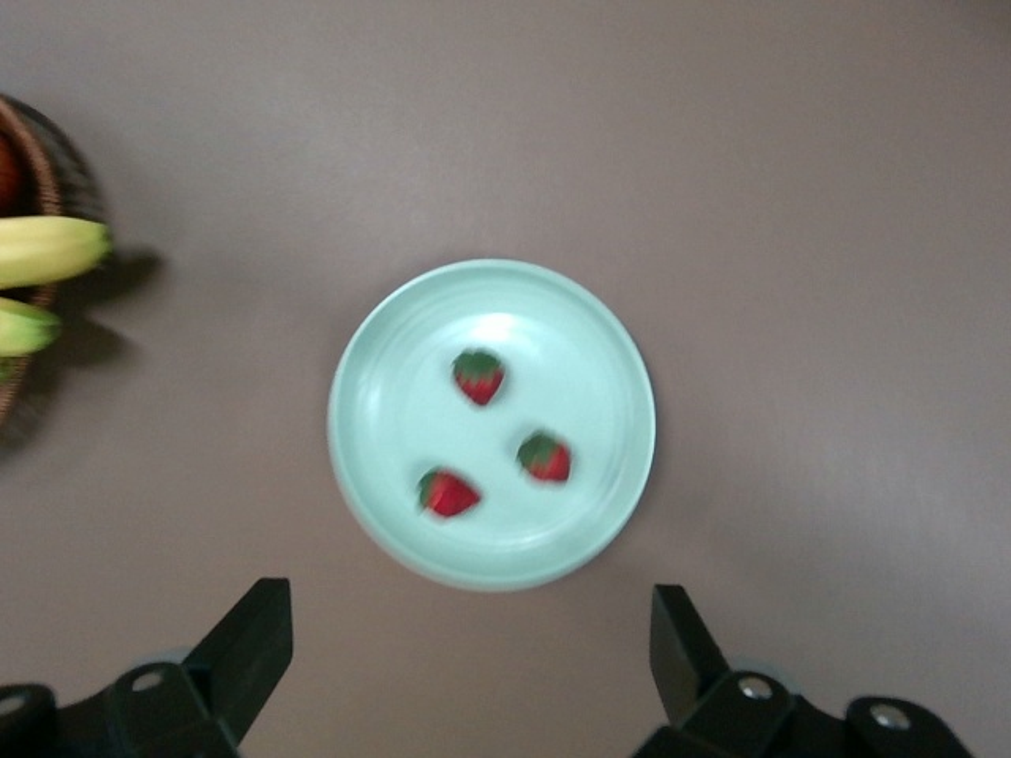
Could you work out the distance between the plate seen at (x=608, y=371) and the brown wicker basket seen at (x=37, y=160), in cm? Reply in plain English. Straight-line distance, the plate seen at (x=608, y=371) to the brown wicker basket seen at (x=37, y=160): 37.7cm.
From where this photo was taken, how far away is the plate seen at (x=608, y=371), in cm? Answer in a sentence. Along the camera's viewing axis, the plate seen at (x=608, y=371) is 37.6cm out.
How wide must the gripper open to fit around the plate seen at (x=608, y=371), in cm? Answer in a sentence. To fit around the plate seen at (x=608, y=371), the fingers should spread 20.0cm.
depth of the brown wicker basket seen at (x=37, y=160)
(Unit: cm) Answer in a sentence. From the lens, the brown wicker basket seen at (x=37, y=160) is about 37.6cm away.
